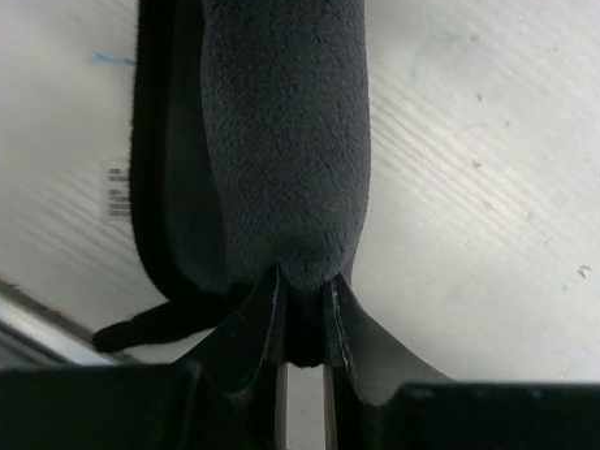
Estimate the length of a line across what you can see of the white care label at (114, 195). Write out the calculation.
Actual size ≈ 2.0 cm
Edges: (113, 159), (115, 219)
Size in pixels = √((115 − 113)² + (219 − 159)²) = 60 px
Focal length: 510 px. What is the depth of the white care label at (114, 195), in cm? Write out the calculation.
Distance = focal length × actual size ÷ size in pixels = 510 × 2.0 ÷ 60 = 17.0 cm
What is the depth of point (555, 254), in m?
0.187
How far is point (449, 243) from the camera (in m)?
0.184
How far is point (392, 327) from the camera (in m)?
0.185
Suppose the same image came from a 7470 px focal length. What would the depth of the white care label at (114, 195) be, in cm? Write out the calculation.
Distance = focal length × actual size ÷ size in pixels = 7470 × 2.0 ÷ 60 = 249.0 cm
